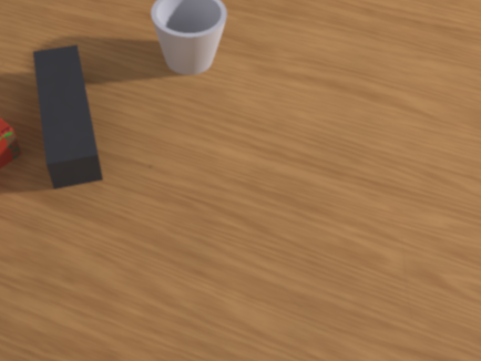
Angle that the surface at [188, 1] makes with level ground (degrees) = 80
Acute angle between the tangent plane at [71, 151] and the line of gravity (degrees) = 90
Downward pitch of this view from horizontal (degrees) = 54
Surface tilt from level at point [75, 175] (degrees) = 90
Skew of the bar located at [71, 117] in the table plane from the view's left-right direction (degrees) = 73
